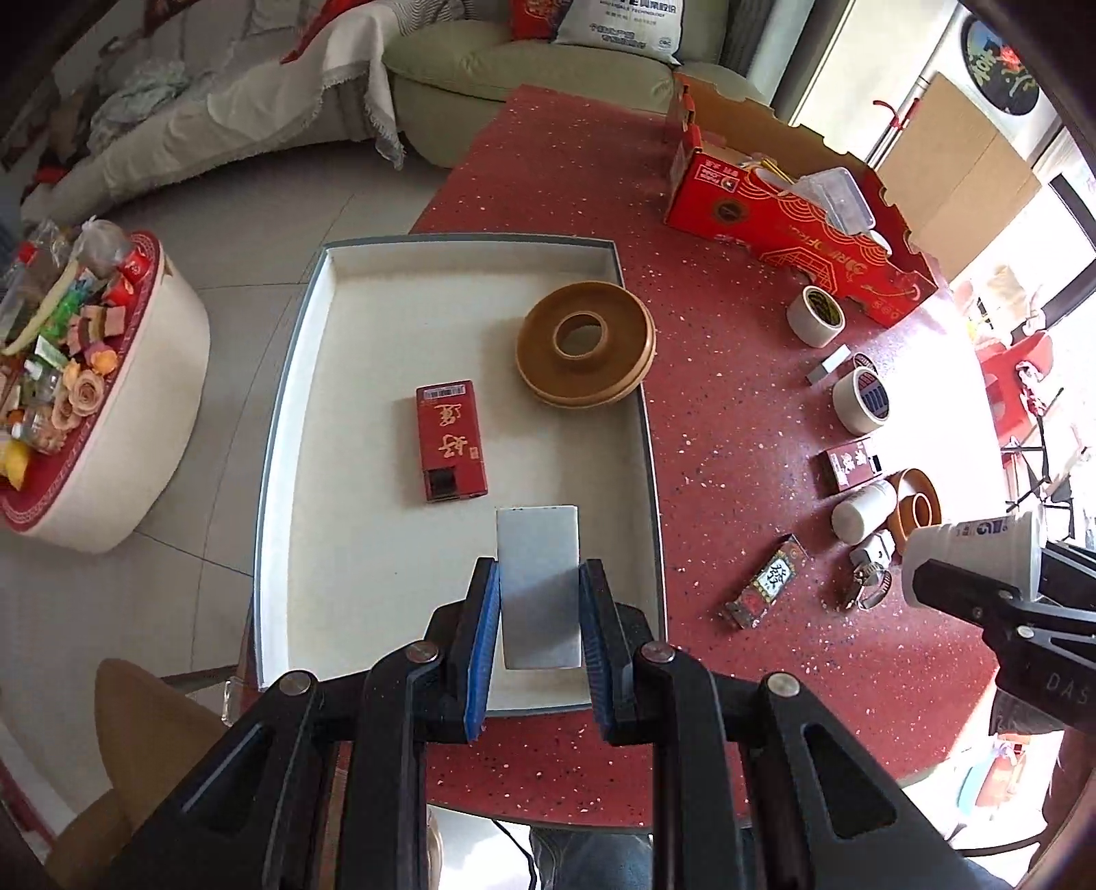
If something moved straight from the lens to each object at the same pace, which trip, to the white block located at column 538, row 539 or the red pack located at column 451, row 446, would be quicker?
The white block
A helper must lay a rope straight from the camera to one object. Which requires the shortest rope, the red pack or the white block located at column 538, row 539?
The white block
